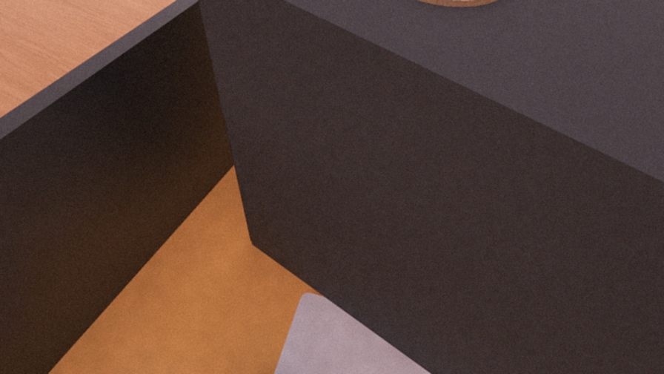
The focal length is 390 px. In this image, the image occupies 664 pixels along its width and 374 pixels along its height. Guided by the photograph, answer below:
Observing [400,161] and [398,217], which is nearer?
[400,161]

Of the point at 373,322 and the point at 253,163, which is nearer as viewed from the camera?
the point at 253,163

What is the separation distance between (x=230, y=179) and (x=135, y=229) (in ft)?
0.605

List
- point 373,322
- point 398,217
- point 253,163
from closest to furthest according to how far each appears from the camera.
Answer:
point 398,217, point 253,163, point 373,322

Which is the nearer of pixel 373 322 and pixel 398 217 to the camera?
pixel 398 217

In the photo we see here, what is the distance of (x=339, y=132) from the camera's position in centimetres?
28.7

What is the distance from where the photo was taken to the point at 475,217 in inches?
10.26

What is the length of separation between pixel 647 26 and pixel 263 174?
32.5cm

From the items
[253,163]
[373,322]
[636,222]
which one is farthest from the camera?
[373,322]

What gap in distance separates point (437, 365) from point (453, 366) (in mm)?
33

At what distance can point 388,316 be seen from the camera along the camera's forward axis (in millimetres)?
466

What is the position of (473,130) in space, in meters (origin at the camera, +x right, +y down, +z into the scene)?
(0.077, -0.031, 0.215)

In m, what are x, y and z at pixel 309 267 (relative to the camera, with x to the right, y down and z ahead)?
(-0.030, 0.105, 0.515)

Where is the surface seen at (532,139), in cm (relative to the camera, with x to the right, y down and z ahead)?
(10.1, -2.4, 19.8)

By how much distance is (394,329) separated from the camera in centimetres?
48.2

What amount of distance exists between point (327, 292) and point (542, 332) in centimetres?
29.3

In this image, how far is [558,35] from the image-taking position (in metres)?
0.233

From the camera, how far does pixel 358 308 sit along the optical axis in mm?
508

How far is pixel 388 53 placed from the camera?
8.43 inches

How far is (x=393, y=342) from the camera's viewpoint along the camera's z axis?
20.27 inches

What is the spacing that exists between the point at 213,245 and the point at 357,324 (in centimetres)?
24.3

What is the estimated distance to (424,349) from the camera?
18.49 inches

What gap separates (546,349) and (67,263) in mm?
478
